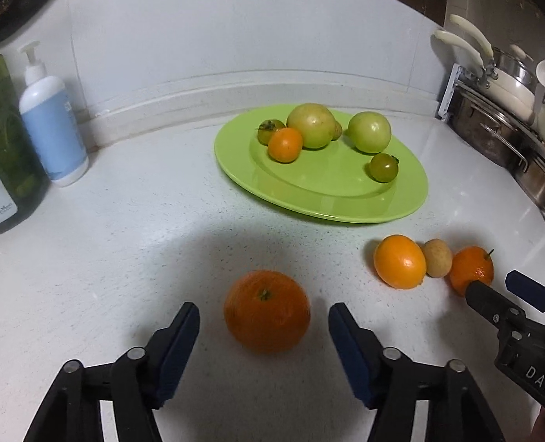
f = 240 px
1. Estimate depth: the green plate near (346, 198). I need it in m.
Around 0.186 m
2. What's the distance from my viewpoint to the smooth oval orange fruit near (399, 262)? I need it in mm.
Around 130 mm
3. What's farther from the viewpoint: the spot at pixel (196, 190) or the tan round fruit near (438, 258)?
The spot at pixel (196, 190)
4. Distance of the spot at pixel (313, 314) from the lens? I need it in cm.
Around 13.1 cm
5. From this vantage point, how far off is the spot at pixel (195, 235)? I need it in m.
Around 0.167 m
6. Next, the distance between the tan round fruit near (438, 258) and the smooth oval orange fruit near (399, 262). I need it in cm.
Around 4.2 cm
